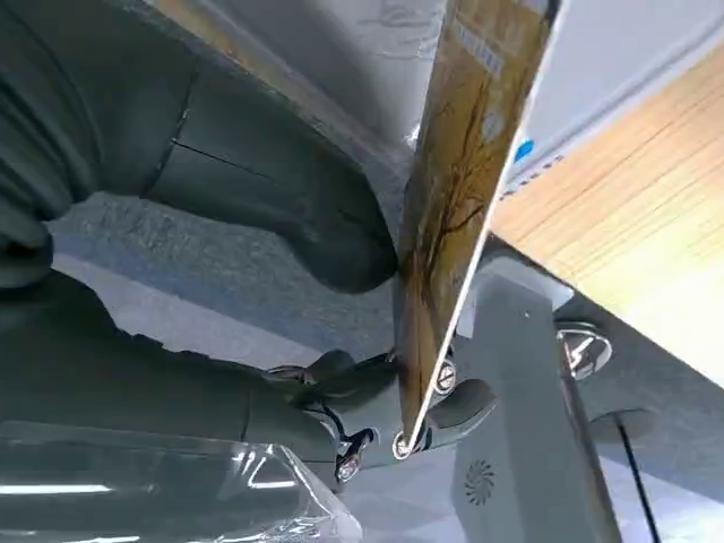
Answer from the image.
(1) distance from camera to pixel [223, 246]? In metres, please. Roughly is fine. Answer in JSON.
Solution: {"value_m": 1.17}
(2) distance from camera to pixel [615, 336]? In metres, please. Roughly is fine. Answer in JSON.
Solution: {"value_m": 1.47}
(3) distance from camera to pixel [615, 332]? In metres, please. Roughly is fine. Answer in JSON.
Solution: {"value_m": 1.45}
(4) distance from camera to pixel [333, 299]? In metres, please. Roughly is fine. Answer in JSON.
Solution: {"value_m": 1.34}
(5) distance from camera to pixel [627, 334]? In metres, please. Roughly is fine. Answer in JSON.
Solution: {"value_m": 1.45}
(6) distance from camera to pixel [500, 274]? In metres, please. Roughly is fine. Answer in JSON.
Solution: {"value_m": 1.21}
